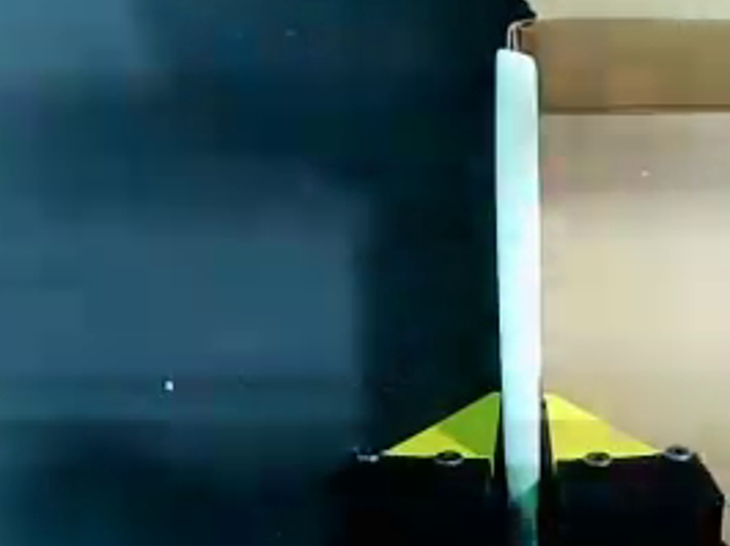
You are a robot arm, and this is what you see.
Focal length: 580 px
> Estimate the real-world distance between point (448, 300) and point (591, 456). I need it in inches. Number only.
2
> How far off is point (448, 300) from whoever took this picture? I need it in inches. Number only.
4
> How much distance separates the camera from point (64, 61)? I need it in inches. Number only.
5
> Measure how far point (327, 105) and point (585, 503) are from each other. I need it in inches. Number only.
4
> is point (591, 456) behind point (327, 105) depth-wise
no
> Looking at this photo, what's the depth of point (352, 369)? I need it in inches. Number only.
5
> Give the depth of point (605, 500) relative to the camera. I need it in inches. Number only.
3
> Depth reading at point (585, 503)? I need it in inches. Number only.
3
